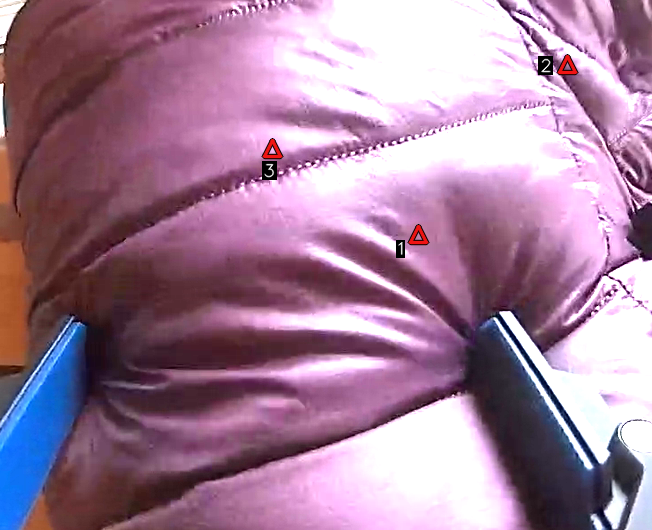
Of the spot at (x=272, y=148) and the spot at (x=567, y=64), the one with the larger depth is the spot at (x=567, y=64).
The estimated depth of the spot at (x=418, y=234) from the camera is 122mm.
